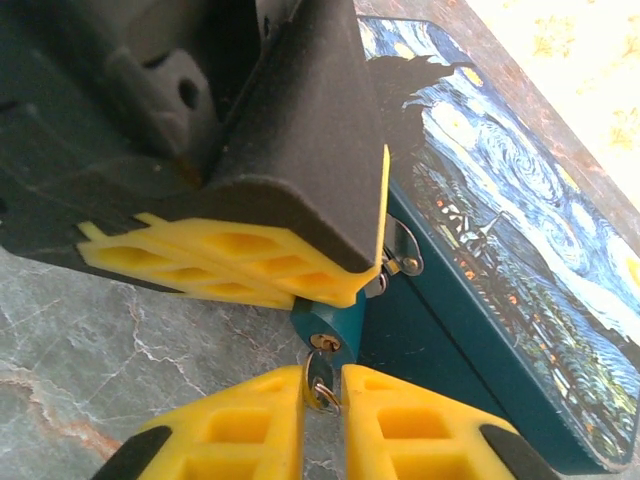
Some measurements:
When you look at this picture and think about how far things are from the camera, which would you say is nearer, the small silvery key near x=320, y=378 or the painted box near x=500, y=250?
The small silvery key.

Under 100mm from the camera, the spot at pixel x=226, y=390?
Yes.

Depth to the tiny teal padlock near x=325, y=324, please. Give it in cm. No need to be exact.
9cm.

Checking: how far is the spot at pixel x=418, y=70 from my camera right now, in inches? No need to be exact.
7in.

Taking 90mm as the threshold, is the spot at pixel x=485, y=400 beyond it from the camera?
Yes.

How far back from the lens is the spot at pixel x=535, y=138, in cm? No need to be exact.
19cm.

